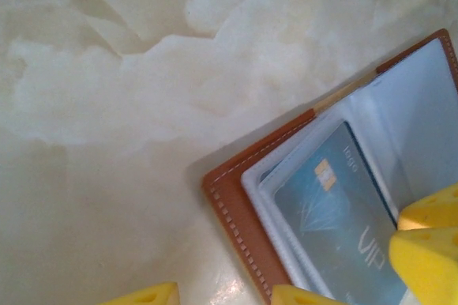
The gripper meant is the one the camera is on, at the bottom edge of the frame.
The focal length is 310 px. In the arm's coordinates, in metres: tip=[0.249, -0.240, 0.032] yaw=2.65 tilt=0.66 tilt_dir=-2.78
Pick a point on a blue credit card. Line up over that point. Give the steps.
Blue credit card: pixel (331, 202)
Spot straight below the gripper: (200, 282)
Offset right in the image ≈ 0.050 m
Offset up in the image ≈ 0.029 m
Image right, in the arm's axes = (cos(yaw), sin(yaw)) = (cos(2.65), sin(2.65)) = (-0.882, 0.472)
Image up, in the arm's axes = (-sin(yaw), cos(yaw)) = (-0.472, -0.882)
Move = offset right × image right + offset up × image up = 0.050 × (-0.882, 0.472) + 0.029 × (-0.472, -0.882) = (-0.058, -0.002) m
Target = tip + move = (0.249, -0.240) + (-0.058, -0.002) = (0.191, -0.242) m
Length of the move = √((-0.058)² + (-0.002)²) = 0.058 m
Lined up to begin with (within 0.02 m)? 0.058 ≥ 0.02, so no
